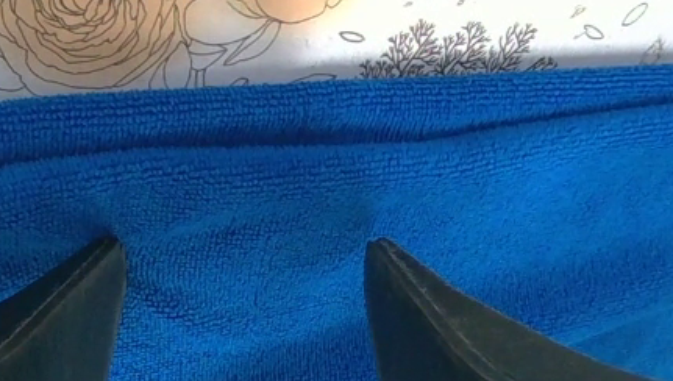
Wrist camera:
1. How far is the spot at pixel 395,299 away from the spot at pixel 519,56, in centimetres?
About 7.8 cm
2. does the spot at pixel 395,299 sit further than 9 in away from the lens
No
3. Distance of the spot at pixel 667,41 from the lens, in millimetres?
About 185 mm
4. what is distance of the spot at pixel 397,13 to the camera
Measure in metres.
About 0.145 m
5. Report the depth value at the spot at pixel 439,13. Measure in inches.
About 5.9 in
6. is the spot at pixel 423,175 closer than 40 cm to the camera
Yes
